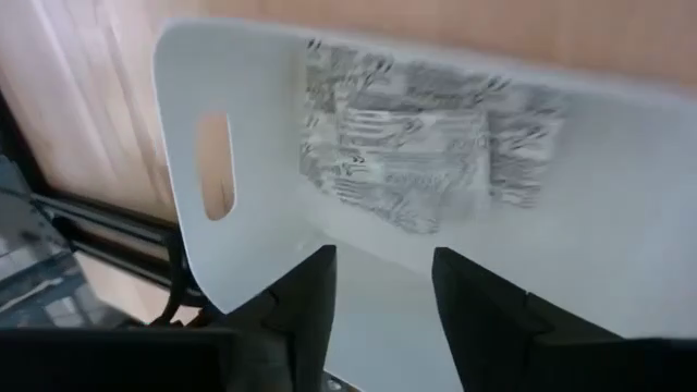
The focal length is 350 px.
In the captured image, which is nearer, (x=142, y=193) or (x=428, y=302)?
(x=428, y=302)

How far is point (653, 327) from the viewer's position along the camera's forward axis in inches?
6.40

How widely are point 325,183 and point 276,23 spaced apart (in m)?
0.091

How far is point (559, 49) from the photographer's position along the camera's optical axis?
0.135 m

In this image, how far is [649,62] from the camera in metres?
0.124

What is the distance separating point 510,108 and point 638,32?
0.047 meters

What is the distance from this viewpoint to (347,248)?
0.740ft

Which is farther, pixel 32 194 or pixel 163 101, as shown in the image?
pixel 32 194

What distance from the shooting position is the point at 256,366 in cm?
4.3

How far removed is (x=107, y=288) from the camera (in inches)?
17.47

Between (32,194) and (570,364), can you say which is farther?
(32,194)

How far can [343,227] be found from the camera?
0.222 meters

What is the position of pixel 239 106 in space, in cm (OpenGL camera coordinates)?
(-5.3, 4.4, -16.6)

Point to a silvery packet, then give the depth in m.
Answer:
[408,143], 0.173 m

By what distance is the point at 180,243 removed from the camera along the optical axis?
0.974 ft

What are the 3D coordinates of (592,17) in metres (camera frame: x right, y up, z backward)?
(0.087, 0.066, -0.126)

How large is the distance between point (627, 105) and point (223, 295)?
0.665ft

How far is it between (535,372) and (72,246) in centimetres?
51.4
